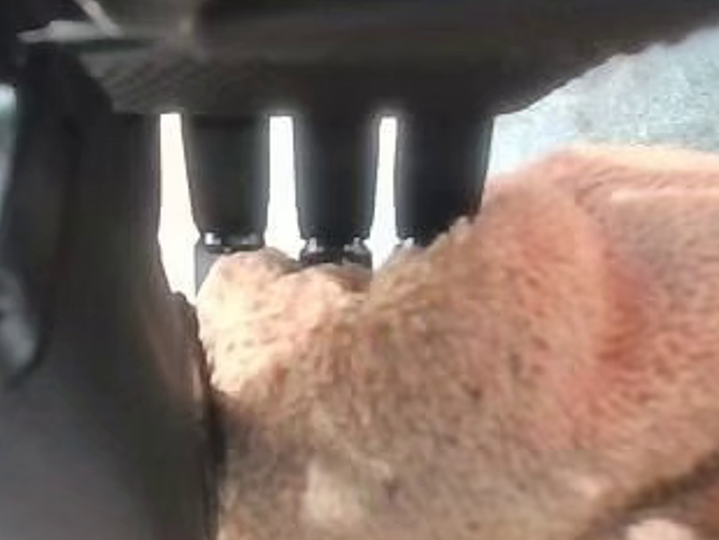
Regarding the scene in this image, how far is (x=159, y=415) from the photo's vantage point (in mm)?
78

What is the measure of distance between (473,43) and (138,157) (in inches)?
1.38

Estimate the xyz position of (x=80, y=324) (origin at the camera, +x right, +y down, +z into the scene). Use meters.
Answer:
(-0.026, 0.005, 0.064)

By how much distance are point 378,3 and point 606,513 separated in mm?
68

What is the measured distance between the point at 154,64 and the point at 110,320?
2.5 cm

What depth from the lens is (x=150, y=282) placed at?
7.5 centimetres

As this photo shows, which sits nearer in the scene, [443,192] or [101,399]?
[101,399]

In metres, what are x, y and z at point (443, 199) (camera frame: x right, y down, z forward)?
(0.012, -0.010, 0.101)

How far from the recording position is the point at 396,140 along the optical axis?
10.9 centimetres

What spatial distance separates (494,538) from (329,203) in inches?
2.37

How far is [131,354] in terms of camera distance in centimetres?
7.2

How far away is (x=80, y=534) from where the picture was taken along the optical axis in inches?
2.98

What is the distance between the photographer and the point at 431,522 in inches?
3.24

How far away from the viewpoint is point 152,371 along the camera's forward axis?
7.5cm

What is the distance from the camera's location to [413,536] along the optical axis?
83 millimetres
